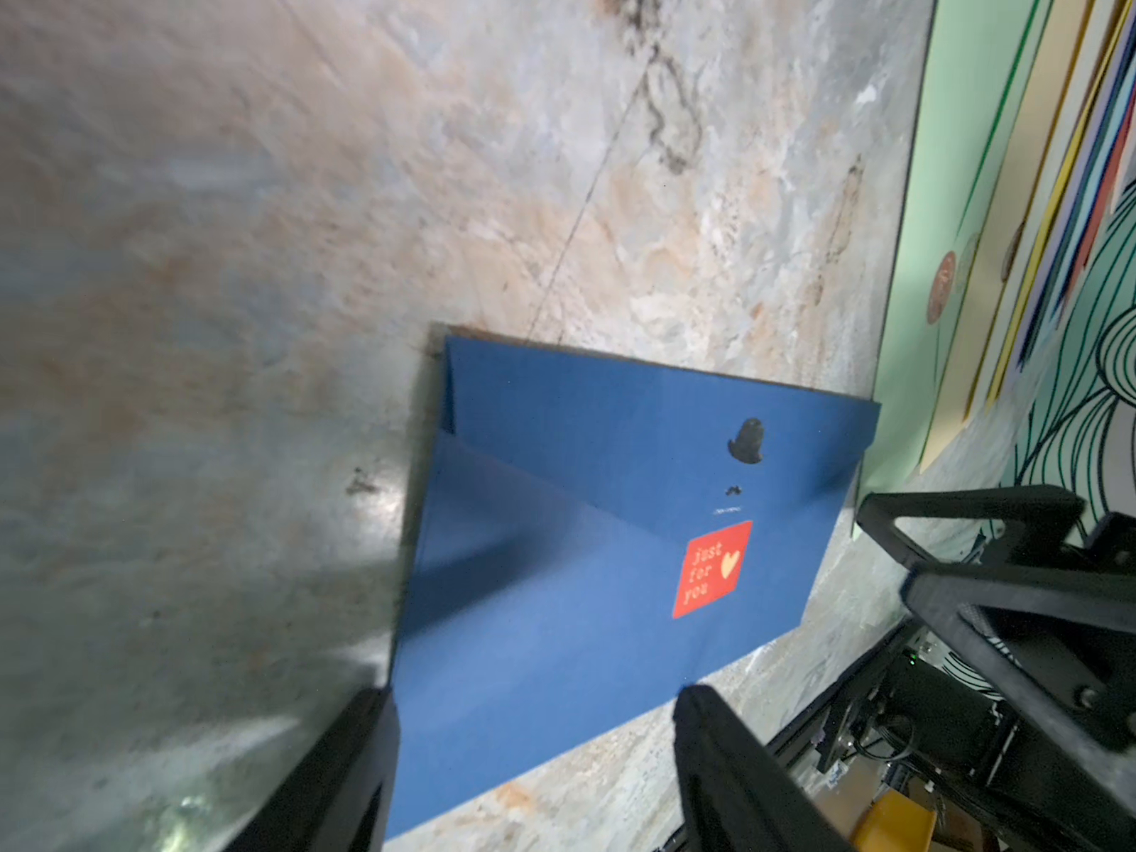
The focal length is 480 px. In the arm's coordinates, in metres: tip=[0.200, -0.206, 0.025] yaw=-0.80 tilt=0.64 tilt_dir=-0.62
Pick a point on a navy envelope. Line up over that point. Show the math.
Navy envelope: at (587, 468)
Where the gripper would land: (483, 641)
Error right in the picture ≈ 0.029 m
Error up in the picture ≈ 0.033 m
Picture right, in the arm's axes = (cos(yaw), sin(yaw)) = (cos(-0.80), sin(-0.80)) = (0.697, -0.717)
Picture up, in the arm's axes = (-sin(yaw), cos(yaw)) = (0.717, 0.697)
Move = error right · picture right + error up · picture up = 0.029 · (0.697, -0.717) + 0.033 · (0.717, 0.697) = (0.044, 0.002) m
New position = tip + move = (0.200, -0.206) + (0.044, 0.002) = (0.244, -0.204) m
Distance to move = √(0.044² + 0.002²) = 0.044 m
Already lined up (within 0.02 m)? 0.044 ≥ 0.02, so no
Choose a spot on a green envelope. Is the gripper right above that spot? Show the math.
Green envelope: at (985, 33)
Where the gripper would land: (483, 641)
Error right in the picture ≈ 0.205 m
Error up in the picture ≈ 0.144 m
Picture right, in the arm's axes = (cos(yaw), sin(yaw)) = (cos(-0.80), sin(-0.80)) = (0.697, -0.717)
Picture up, in the arm's axes = (-sin(yaw), cos(yaw)) = (0.717, 0.697)
Move = error right · picture right + error up · picture up = 0.205 · (0.697, -0.717) + 0.144 · (0.717, 0.697) = (0.246, -0.047) m
New position = tip + move = (0.200, -0.206) + (0.246, -0.047) = (0.446, -0.253) m
Distance to move = √(0.246² + (-0.047)²) = 0.250 m
Lined up (within 0.02 m)? 0.250 ≥ 0.02, so no
